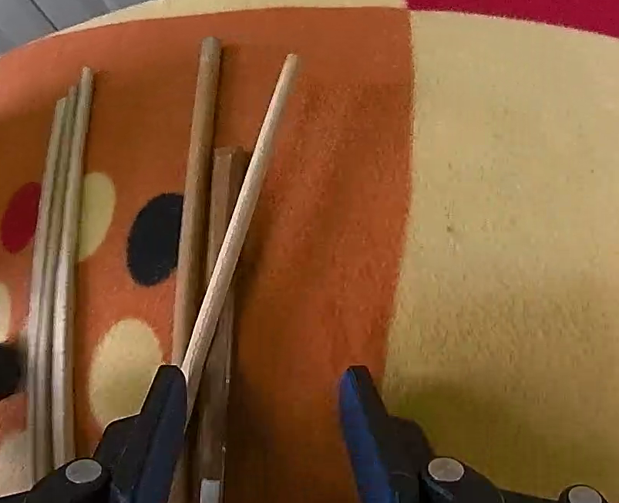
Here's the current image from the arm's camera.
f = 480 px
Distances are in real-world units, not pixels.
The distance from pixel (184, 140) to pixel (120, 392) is 10.1 centimeters.
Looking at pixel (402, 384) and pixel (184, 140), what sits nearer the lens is pixel (402, 384).
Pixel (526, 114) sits 15.7 centimeters from the camera.
